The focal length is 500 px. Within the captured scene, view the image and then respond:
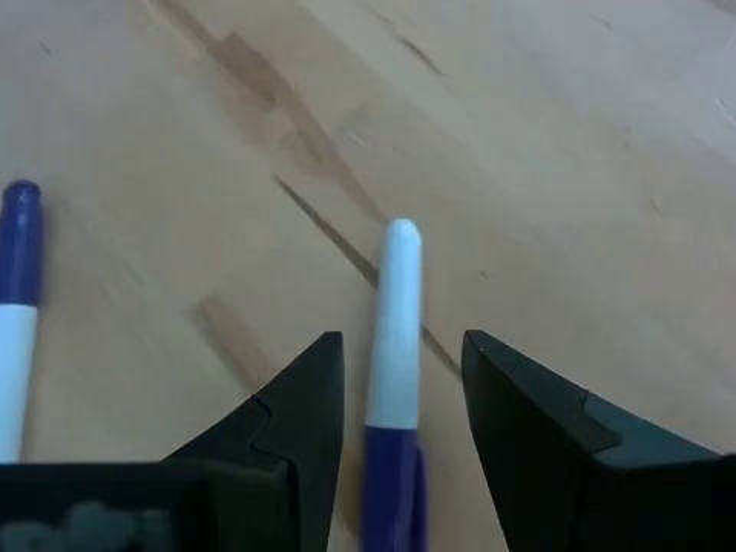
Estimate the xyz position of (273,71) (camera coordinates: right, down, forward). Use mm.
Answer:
(-29, -63, 153)

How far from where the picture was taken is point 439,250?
0.13 m

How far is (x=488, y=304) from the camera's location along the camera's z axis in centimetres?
12.7

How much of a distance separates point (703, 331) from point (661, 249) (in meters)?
0.02

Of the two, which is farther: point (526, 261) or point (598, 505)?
point (526, 261)

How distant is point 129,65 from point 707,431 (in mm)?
193

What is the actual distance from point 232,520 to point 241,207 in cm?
11.5

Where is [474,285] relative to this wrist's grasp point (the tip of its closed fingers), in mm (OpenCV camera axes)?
(17, -16, 19)

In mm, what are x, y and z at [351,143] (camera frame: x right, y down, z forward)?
(-5, -38, 143)

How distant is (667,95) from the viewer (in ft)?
0.43

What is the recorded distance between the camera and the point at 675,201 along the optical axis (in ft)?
0.41

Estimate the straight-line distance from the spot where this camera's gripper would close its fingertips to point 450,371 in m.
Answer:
0.02

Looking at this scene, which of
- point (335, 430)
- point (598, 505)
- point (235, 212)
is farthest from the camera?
point (235, 212)

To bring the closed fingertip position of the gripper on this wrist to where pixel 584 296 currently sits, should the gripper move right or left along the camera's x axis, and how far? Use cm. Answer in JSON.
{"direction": "right", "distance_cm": 4.4}

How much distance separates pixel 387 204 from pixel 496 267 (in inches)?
1.32

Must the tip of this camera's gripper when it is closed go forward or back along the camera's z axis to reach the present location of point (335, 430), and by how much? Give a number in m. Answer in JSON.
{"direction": "back", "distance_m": 0.023}

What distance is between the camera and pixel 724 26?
13.3 cm

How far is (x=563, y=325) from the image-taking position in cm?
12.3

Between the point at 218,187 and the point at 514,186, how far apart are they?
0.08m

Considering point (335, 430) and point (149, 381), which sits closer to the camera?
point (335, 430)

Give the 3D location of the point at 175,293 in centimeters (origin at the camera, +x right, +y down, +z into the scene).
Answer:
(-5.5, 0.5, 14.1)

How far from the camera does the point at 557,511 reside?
6.8 cm

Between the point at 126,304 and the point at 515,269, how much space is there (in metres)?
0.11

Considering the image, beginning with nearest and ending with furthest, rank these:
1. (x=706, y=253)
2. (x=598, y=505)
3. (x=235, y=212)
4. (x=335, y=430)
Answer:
1. (x=598, y=505)
2. (x=335, y=430)
3. (x=706, y=253)
4. (x=235, y=212)

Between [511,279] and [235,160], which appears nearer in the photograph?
[511,279]

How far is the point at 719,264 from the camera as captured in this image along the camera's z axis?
12.0cm

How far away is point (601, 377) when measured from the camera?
119mm
